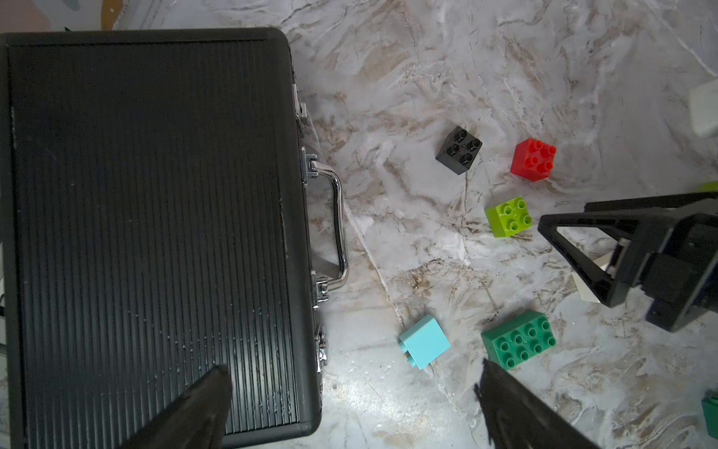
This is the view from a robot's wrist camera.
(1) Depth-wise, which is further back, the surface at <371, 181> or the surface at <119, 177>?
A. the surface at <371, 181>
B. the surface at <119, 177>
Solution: A
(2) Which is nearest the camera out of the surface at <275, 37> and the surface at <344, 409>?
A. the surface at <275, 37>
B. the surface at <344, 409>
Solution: A
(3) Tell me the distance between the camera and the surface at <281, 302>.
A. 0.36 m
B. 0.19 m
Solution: B
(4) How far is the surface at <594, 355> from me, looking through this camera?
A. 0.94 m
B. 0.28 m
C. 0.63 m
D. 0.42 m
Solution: B
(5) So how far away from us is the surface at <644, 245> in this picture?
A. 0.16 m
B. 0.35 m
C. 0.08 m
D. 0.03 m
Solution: A
